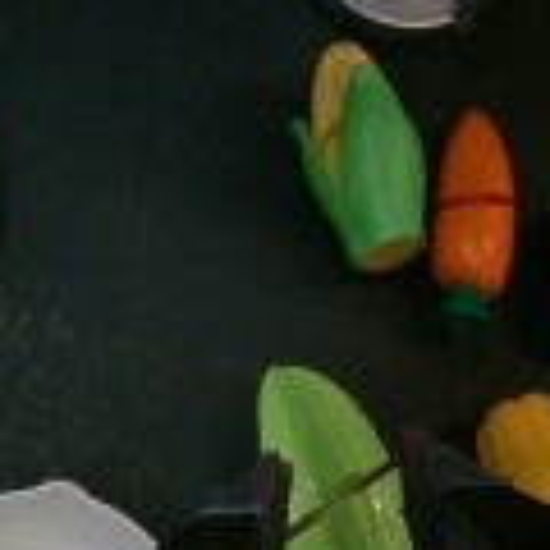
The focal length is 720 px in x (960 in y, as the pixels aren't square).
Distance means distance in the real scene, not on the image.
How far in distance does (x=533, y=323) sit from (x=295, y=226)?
11.5 cm

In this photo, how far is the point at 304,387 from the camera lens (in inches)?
10.39

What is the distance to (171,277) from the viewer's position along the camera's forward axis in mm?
303

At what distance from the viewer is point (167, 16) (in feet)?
1.094

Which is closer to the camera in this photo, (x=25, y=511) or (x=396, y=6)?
(x=25, y=511)

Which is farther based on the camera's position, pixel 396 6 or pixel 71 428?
pixel 396 6

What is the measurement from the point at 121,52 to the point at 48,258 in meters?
0.077

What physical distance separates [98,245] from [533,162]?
0.206 m

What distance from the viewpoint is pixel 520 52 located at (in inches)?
14.24

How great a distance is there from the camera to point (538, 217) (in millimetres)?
339

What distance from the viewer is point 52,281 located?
294mm

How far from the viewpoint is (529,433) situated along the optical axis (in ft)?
0.903

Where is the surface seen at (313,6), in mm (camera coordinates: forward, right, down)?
(348, 19, -94)

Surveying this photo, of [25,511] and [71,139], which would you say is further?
[71,139]

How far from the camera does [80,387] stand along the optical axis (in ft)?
0.935

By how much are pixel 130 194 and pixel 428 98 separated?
0.471ft

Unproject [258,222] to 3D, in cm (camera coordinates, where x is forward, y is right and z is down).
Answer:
(31.5, -0.6, -1.7)

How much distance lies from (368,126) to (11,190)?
0.476 feet

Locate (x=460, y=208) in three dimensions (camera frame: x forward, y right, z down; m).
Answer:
(0.301, 0.078, -0.021)

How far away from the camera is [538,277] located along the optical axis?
33.1 cm

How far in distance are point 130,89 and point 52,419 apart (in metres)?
0.112
